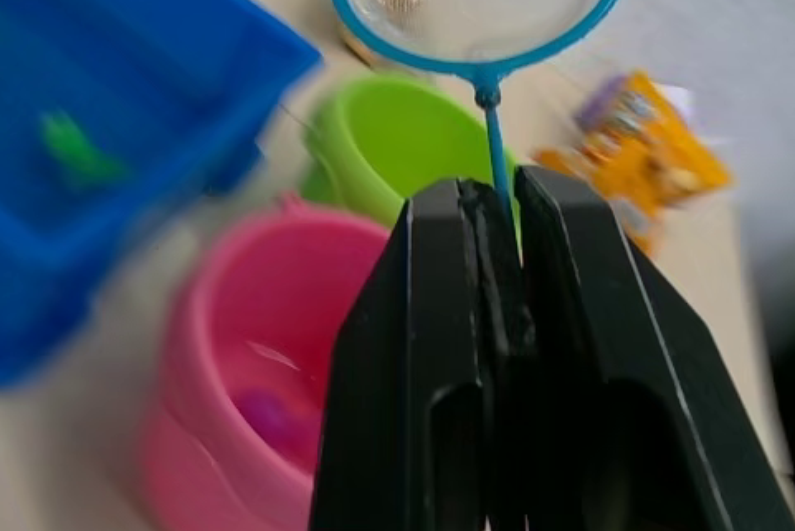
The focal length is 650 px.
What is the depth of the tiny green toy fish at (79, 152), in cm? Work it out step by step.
Actual size ≈ 1.8 cm
Opposite edges: (62, 173), (89, 141)
Apparent size = √((89 − 62)² + (173 − 141)²) = 42 px
Depth = focal length × actual size ÷ apparent size = 650 × 1.8 ÷ 42 = 27.9 cm
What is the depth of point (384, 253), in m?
0.072
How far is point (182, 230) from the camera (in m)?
0.300
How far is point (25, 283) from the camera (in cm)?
19.3
